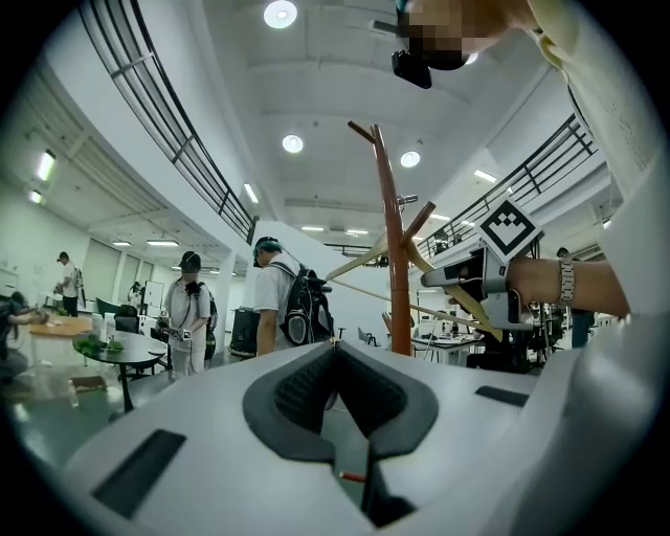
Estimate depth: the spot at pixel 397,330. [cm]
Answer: 24 cm
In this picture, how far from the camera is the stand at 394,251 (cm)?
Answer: 28 cm
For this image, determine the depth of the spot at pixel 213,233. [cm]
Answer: 282 cm
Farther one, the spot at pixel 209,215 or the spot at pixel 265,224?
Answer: The spot at pixel 265,224
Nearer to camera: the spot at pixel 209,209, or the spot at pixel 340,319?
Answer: The spot at pixel 209,209
